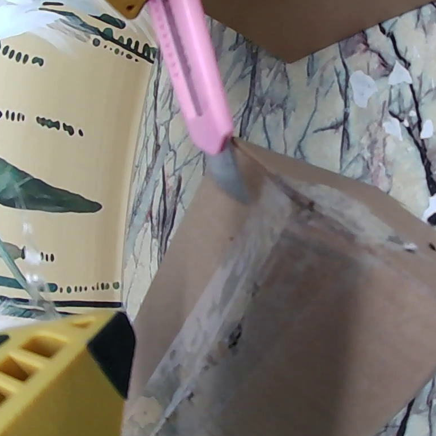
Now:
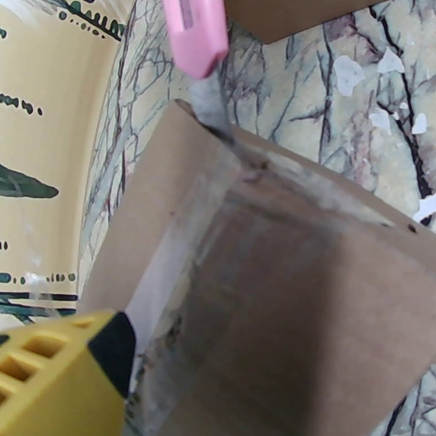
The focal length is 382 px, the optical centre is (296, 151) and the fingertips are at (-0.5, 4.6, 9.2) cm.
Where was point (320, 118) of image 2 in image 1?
[340, 128]
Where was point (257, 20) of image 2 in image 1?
[278, 44]
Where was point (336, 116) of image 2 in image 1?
[353, 126]
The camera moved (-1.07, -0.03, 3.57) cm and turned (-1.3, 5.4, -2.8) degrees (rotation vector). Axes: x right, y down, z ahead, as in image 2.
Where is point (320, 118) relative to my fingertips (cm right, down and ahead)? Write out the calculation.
Same point in image 1: (340, 128)
Lens distortion: small
Without the rotation = (340, 128) rotated by (1.3, -5.4, 2.8) degrees = (305, 121)
Disparity in x = 305 - 320 = -15 px
Pixels from centre = 305 - 296 = 9 px
Depth = (focal length × move right - pixels from centre × move ahead) / disparity = (382 × (-1.07) - 9 × 3.57) / (-15) = (-408.74 - 32.13) / (-15) = -440.87 / (-15) = 29.4 cm
Right of the camera = (x - centre x) × depth / focal length = (320 - 296) × 29.4 / 382 = 1.8 cm
Down from the camera = (y - centre y) × depth / focal length = (118 - 151) × 29.4 / 382 = -2.5 cm
From the fingertips = (right, down, depth) - fingertips = (1.8, -2.5, 29.4) - (-0.5, 4.6, 9.2) = (2.3, -7.1, 20.2) cm
Would the fingertips close on that exact spot? no
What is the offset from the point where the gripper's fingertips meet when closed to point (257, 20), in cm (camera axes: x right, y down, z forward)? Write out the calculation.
Same point in image 1: (278, 44)
Lens distortion: too large to triangulate
Depth ≈ 30.8 cm
Right of the camera ≈ -3.3 cm
Down from the camera ≈ -11.1 cm
From the fingertips = (right, down, depth) - fingertips = (-3.3, -11.1, 30.8) - (-0.5, 4.6, 9.2) = (-2.8, -15.7, 21.6) cm
Would the fingertips close on that exact spot? no
